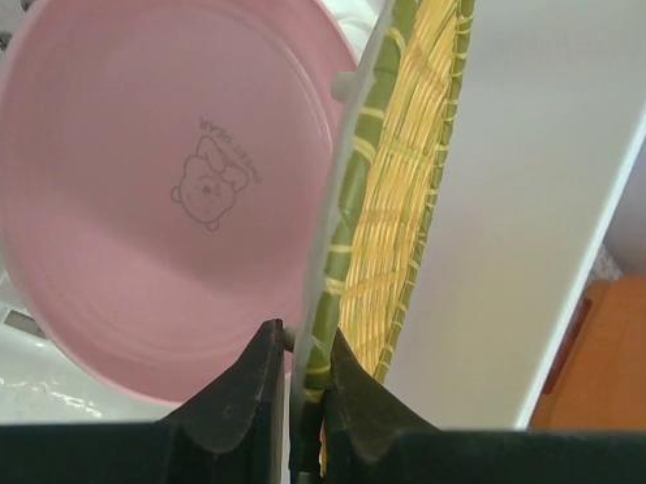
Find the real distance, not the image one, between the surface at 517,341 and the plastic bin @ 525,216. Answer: 6.5 centimeters
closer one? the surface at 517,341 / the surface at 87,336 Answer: the surface at 87,336
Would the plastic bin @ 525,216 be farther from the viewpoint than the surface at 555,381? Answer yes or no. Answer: no
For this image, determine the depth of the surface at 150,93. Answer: 21.4 centimeters
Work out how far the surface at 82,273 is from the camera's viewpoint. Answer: 19.4 centimeters
